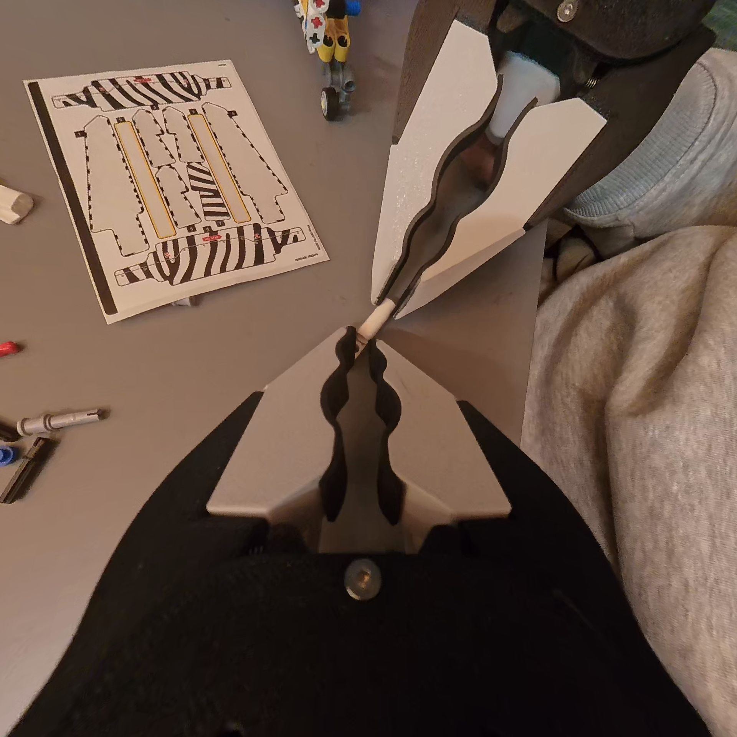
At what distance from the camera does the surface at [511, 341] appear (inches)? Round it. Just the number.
7

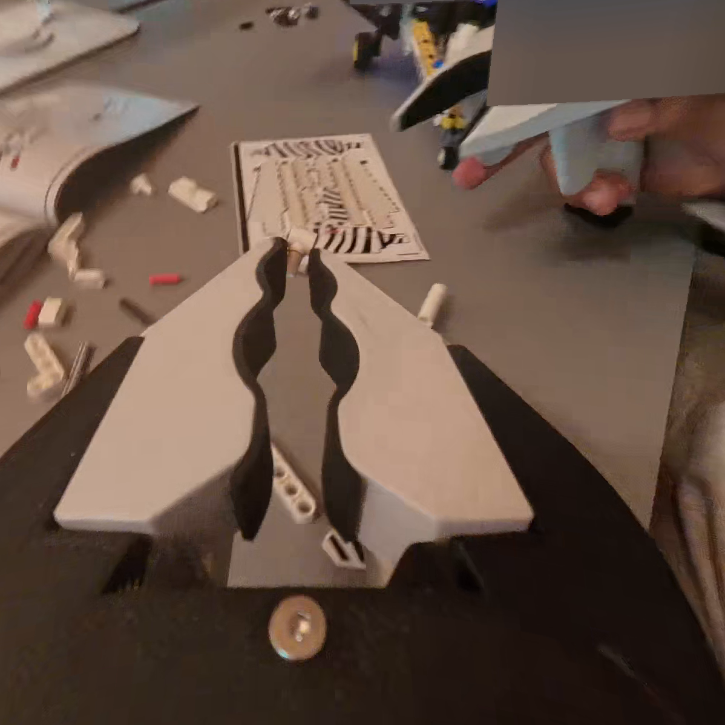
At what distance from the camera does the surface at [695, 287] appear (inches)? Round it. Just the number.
13

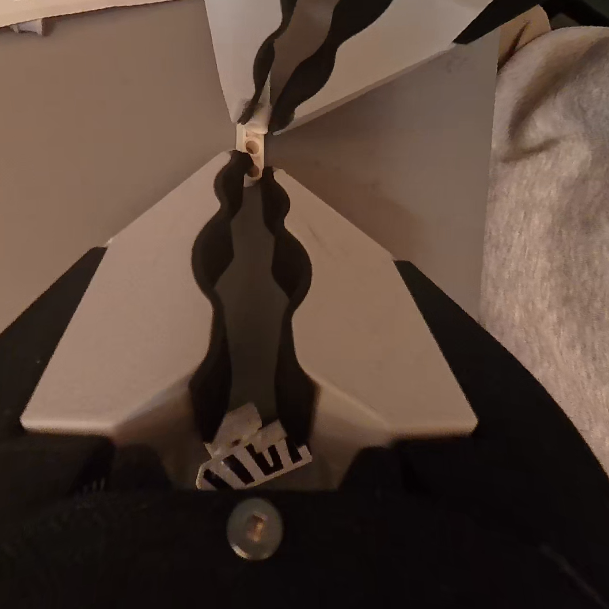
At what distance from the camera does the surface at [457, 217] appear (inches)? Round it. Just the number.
7

